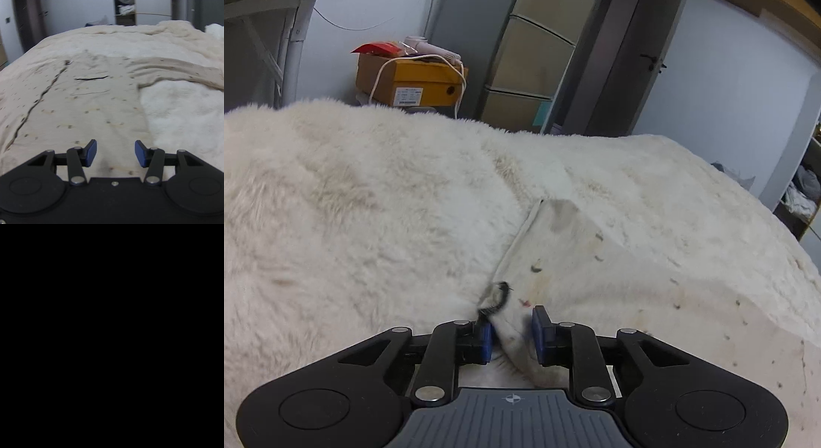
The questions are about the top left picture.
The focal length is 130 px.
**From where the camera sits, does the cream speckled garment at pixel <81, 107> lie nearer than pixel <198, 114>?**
No.

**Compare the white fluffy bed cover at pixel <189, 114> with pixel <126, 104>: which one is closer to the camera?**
The white fluffy bed cover at pixel <189, 114>.

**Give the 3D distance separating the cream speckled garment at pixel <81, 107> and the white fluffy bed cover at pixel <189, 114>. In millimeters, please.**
255 millimeters.

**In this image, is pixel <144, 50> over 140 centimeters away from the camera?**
No.

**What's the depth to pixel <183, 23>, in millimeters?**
824 millimeters.

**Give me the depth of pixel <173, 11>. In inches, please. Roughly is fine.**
63 inches.

